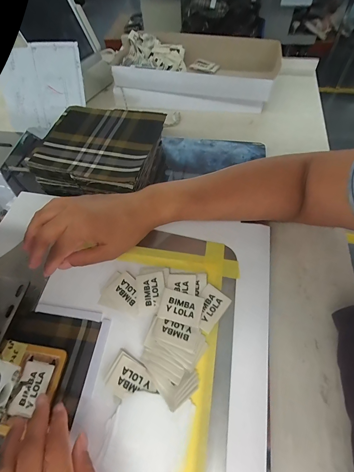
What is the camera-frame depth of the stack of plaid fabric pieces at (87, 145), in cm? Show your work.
Edges: (26, 159), (154, 159)
Physical span parallel to the image plane ≈ 20.4 cm
Span in the image = 154 - 26 = 128 px
Focal length ≈ 250 px
Depth = focal length × physical span / span in the image = 250 × 20.4 / 128 = 39.8 cm
